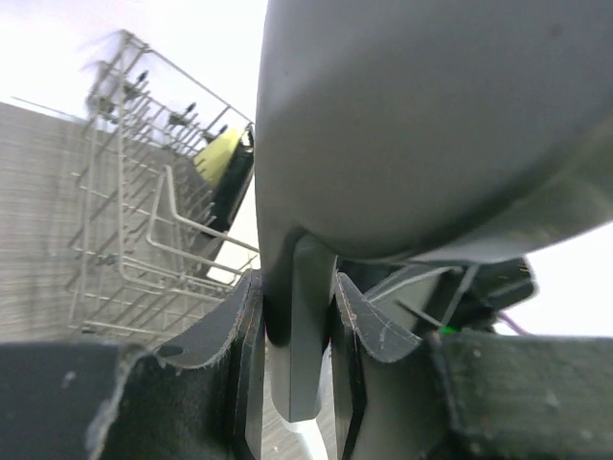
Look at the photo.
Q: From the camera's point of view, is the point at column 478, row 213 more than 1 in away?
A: Yes
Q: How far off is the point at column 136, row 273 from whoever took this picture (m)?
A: 0.542 m
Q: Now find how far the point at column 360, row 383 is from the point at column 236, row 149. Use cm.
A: 60.7 cm
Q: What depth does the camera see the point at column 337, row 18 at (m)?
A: 0.074 m
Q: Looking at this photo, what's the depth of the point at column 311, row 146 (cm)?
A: 8.6 cm
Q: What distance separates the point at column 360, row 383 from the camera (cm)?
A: 6.6 cm
